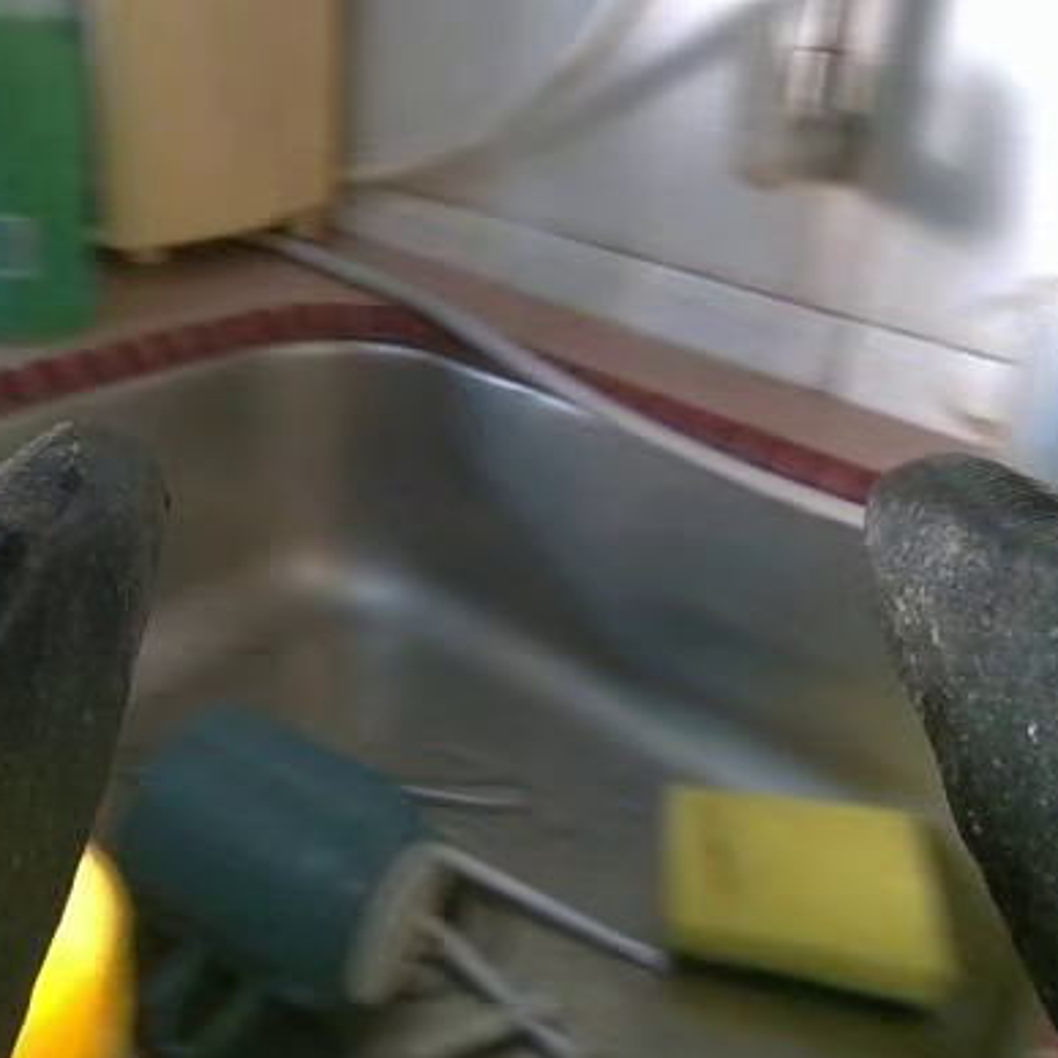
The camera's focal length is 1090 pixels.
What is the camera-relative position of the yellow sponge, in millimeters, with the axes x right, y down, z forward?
(133, 167, 387)
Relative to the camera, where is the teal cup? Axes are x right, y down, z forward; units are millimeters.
(-59, 141, 349)
